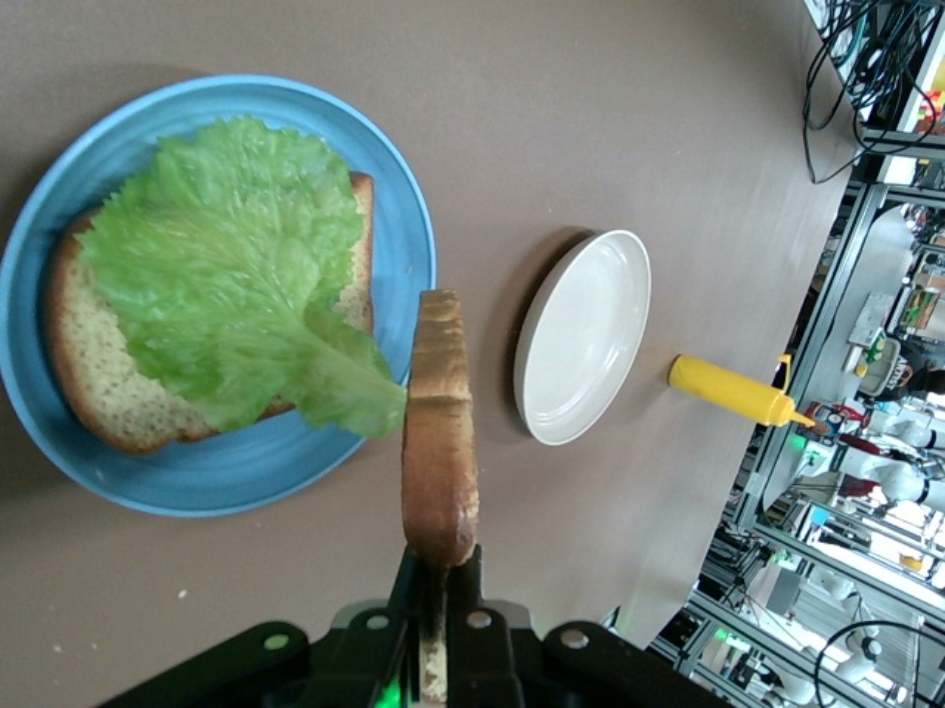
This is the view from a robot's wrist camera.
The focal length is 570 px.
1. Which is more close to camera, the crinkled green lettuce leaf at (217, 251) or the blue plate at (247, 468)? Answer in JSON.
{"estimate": "crinkled green lettuce leaf"}
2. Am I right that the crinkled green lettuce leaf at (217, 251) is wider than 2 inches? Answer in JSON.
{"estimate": true}
